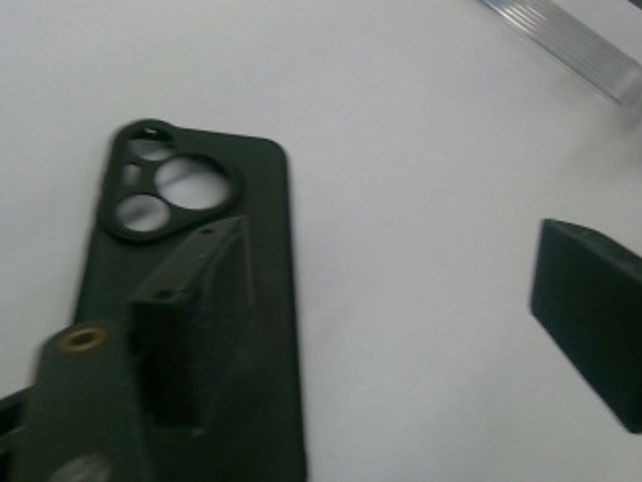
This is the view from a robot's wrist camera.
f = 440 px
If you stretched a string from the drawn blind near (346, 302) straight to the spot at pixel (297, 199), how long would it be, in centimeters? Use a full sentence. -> I don't see a drawn blind.
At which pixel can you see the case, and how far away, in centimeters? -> (213, 302), 8 cm
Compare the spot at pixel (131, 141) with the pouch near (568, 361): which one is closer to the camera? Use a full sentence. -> I don't see any pouch in this image.
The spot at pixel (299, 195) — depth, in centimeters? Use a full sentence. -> By my estimate, the spot at pixel (299, 195) is 21 cm from the camera.
